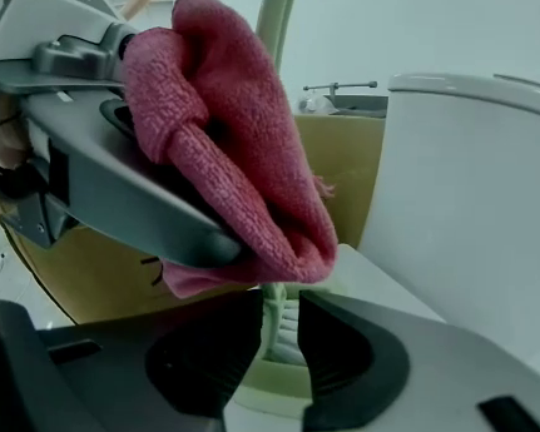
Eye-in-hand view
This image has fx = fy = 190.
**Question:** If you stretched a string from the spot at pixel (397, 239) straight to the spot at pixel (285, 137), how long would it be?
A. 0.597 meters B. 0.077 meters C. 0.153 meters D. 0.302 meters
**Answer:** D

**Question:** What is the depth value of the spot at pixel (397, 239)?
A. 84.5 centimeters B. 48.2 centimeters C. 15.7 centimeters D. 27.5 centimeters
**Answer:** D

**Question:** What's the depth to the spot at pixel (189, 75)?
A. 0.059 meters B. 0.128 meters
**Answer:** A

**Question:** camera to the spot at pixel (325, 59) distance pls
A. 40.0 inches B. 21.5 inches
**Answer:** B

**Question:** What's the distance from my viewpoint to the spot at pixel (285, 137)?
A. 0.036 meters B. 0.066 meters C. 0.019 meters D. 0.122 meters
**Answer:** B

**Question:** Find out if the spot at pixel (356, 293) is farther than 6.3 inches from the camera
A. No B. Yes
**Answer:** B

